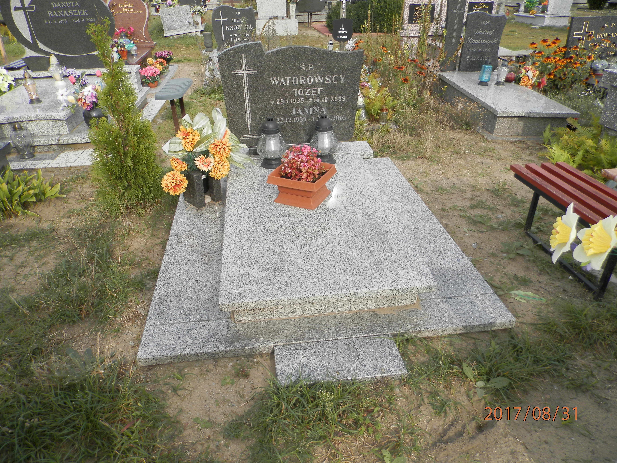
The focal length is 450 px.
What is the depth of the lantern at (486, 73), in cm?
492.8
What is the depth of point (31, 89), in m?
4.268
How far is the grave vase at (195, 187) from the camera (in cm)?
296.9
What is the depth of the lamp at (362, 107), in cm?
446.9
